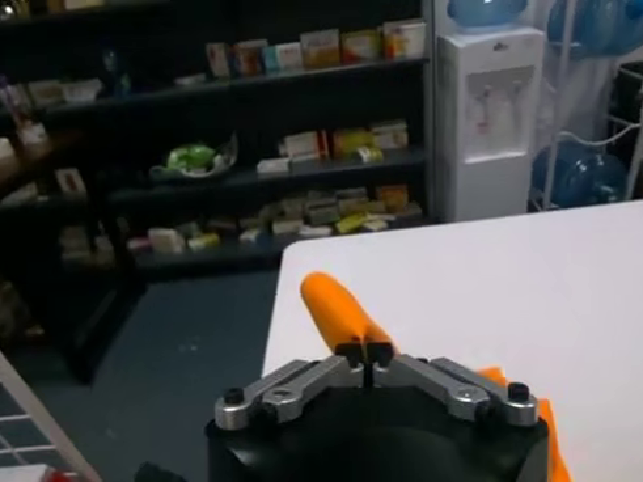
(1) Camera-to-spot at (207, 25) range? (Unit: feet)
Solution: The depth is 5.7 ft.
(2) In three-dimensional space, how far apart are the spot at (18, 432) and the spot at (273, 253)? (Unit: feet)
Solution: Estimated: 3.6 ft.
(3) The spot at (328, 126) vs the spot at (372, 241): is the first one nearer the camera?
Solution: No.
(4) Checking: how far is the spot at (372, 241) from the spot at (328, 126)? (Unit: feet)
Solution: I'd say 4.5 ft.
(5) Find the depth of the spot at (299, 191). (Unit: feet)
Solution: About 6.7 ft from the camera.
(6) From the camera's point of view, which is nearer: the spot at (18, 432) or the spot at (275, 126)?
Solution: The spot at (18, 432), I think.
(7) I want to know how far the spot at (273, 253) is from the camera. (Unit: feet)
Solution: Estimated at 6.4 ft.
